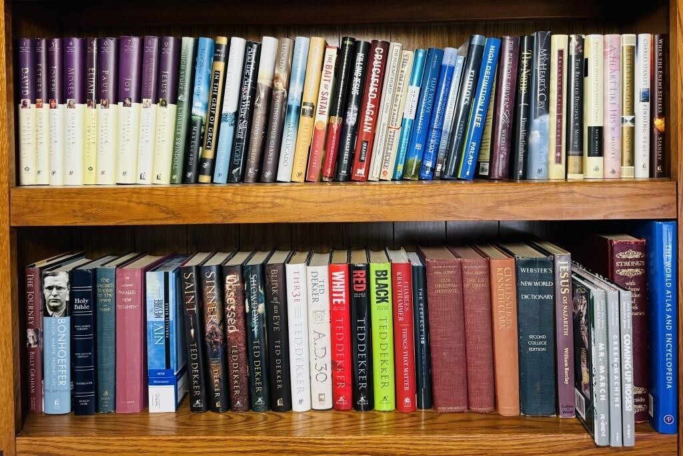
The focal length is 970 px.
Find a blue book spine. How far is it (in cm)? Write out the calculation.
Position in the image: (662, 324)
Edge pixels: (658, 221), (664, 432)
Apparent size = sqrt((664 - 658)^2 + (432 - 221)^2) = 211 px
Actual size ≈ 31.4 cm
Distance from the camera = focal length * actual size / apparent size = 970 * 31.4 / 211 = 144.4 cm
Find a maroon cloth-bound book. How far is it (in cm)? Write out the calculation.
Position in the image: (631, 278)
Edge pixels: (609, 234), (647, 419)
Apparent size = sqrt((647 - 609)^2 + (419 - 234)^2) = 189 px
Actual size ≈ 28.5 cm
Distance from the camera = focal length * actual size / apparent size = 970 * 28.5 / 189 = 146.3 cm
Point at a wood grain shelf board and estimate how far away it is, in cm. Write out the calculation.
Position in the image: (344, 203)
Edge pixels: (15, 207), (674, 198)
Apparent size = sqrt((674 - 15)^2 + (207 - 198)^2) = 659 px
Actual size ≈ 99.0 cm
Distance from the camera = focal length * actual size / apparent size = 970 * 99.0 / 659 = 145.7 cm
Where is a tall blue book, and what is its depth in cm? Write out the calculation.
Position in the image: (165, 337)
Edge pixels: (164, 262), (167, 410)
Apparent size = sqrt((167 - 164)^2 + (410 - 262)^2) = 148 px
Actual size ≈ 23.6 cm
Distance from the camera = focal length * actual size / apparent size = 970 * 23.6 / 148 = 154.7 cm
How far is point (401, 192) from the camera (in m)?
1.451
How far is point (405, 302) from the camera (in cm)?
151.8
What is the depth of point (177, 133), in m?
1.532
